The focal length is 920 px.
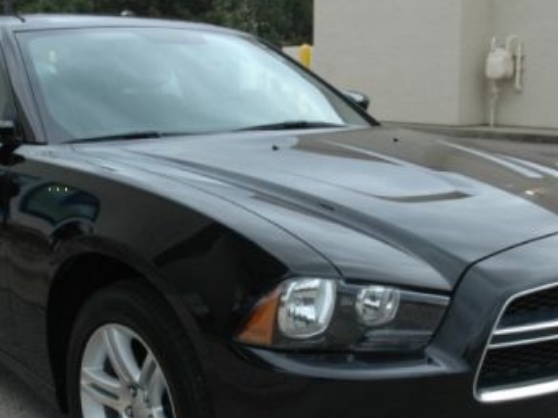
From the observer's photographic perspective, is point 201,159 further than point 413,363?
Yes

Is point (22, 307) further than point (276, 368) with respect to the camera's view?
Yes

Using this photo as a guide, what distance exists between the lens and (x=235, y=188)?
2.66 m

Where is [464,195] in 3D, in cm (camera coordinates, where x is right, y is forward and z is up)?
(56, 281, 4)

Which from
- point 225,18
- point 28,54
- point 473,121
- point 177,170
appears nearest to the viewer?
point 177,170

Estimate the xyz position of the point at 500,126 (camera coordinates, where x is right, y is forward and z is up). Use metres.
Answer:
(4.44, 18.72, 1.65)

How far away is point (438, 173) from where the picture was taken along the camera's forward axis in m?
3.05

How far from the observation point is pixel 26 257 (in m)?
3.05

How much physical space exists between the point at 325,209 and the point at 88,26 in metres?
1.84

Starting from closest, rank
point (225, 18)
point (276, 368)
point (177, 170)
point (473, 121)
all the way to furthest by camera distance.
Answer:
point (276, 368), point (177, 170), point (473, 121), point (225, 18)

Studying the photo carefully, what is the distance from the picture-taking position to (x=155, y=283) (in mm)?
2455

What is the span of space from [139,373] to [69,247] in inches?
18.7

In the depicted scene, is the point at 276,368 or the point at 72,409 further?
the point at 72,409

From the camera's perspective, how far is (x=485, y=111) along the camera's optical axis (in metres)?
19.0

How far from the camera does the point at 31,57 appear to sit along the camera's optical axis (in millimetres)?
3565

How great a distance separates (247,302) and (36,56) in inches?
70.6

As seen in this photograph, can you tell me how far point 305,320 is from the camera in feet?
7.26

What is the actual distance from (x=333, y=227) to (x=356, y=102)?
232 centimetres

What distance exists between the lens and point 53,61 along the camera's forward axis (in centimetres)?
359

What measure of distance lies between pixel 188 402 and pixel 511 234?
0.99 m

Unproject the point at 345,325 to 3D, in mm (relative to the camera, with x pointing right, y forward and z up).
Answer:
(159, 2206, -282)

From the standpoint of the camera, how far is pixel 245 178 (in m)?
2.77

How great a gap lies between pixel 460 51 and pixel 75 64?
51.0 ft
